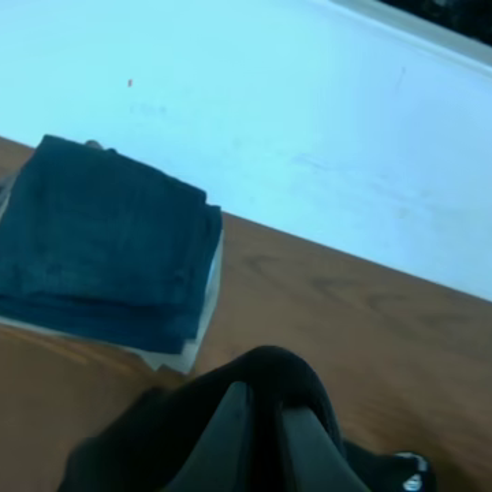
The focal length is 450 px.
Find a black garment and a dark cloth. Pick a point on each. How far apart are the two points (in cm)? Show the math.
Black garment: pixel (290, 387), depth: about 8.9 cm
Dark cloth: pixel (92, 268), depth: about 49.4 cm
Gap in the image plane: about 19.7 cm
Depth gap = 49.4 - 8.9 = 40.5 cm
Straight-line distance = sqrt(gap in the image plane^2 + depth gap^2) = sqrt(19.7^2 + 40.5^2) = 45.0 cm
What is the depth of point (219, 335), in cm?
57.4
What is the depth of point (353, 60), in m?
0.59
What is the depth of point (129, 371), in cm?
50.1
